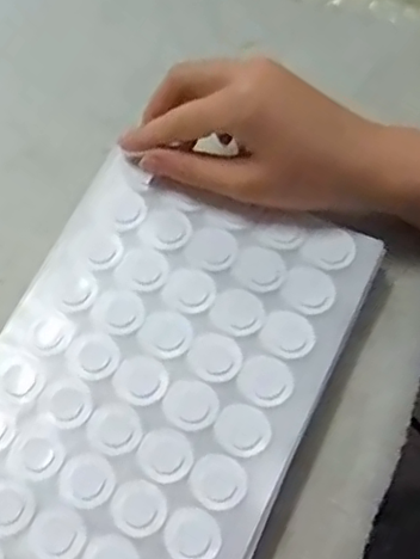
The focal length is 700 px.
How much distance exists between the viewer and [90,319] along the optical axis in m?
0.373

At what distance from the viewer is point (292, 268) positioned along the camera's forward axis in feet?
1.295

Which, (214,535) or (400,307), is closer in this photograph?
(214,535)

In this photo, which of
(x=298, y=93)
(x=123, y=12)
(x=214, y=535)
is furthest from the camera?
(x=123, y=12)

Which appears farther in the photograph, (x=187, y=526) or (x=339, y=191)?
(x=339, y=191)

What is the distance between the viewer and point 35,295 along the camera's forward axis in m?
0.377

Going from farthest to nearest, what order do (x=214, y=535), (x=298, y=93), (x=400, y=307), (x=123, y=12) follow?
(x=123, y=12)
(x=400, y=307)
(x=298, y=93)
(x=214, y=535)

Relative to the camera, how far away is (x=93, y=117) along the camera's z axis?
1.571ft

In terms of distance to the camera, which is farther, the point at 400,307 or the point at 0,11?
the point at 0,11

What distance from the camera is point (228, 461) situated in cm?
34.5

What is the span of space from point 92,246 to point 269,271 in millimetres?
100

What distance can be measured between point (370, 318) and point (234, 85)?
150 millimetres

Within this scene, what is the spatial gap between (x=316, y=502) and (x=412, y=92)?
28.9 cm

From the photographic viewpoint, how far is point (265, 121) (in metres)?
0.367

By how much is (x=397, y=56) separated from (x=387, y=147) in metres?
0.151

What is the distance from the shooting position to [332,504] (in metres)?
0.366

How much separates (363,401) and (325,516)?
6.6 centimetres

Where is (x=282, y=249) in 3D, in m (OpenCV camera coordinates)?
(0.040, -0.017, 0.399)

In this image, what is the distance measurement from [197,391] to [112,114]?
288mm

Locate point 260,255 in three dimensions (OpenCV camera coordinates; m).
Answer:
(0.028, -0.013, 0.397)

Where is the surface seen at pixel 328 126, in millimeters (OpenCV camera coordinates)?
(60, -78, 371)

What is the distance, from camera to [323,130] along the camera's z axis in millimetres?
371

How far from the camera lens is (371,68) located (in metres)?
0.506
